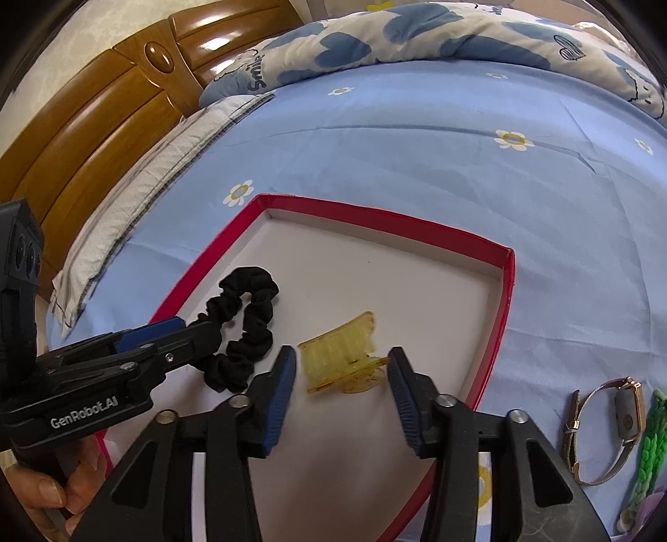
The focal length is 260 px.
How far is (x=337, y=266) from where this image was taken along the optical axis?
17.3 cm

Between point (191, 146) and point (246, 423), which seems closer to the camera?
point (246, 423)

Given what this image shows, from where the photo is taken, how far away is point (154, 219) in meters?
0.35

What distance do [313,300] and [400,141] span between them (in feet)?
0.63

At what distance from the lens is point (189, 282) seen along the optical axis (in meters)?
0.18

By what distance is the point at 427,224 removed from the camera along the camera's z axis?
0.464 feet

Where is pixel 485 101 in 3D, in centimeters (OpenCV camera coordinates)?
(20.4, -25.6, 24.4)

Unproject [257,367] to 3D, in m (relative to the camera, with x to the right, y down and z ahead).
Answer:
(-0.051, 0.050, 0.148)

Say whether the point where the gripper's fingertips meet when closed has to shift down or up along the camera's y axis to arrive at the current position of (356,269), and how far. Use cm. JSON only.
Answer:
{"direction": "up", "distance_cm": 4.7}

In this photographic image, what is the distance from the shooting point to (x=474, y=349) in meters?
0.12

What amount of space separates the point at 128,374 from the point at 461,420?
12.8 centimetres

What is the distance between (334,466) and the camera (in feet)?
0.34

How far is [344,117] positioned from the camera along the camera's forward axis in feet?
1.00

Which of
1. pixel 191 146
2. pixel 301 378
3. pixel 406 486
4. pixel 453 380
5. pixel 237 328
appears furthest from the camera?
pixel 191 146

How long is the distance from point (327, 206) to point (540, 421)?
0.19m

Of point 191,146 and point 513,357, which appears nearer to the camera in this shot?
point 513,357

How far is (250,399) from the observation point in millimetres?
74

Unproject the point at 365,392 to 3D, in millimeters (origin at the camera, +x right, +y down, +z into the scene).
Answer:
(14, 54, 123)

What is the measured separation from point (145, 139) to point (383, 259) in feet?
3.05

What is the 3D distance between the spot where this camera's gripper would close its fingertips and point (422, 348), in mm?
43

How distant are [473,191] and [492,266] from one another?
0.08m

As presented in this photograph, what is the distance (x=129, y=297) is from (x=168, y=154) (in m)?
0.35

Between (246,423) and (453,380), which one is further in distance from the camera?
(453,380)

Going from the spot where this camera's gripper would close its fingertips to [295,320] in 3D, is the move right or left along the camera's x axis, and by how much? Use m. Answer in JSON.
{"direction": "left", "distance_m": 0.029}

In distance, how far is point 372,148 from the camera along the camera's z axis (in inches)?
9.46

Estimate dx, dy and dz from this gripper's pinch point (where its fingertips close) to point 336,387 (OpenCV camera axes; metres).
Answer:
(-0.003, 0.017, 0.000)

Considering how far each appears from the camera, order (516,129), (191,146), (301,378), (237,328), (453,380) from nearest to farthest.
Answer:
(453,380) → (301,378) → (237,328) → (516,129) → (191,146)
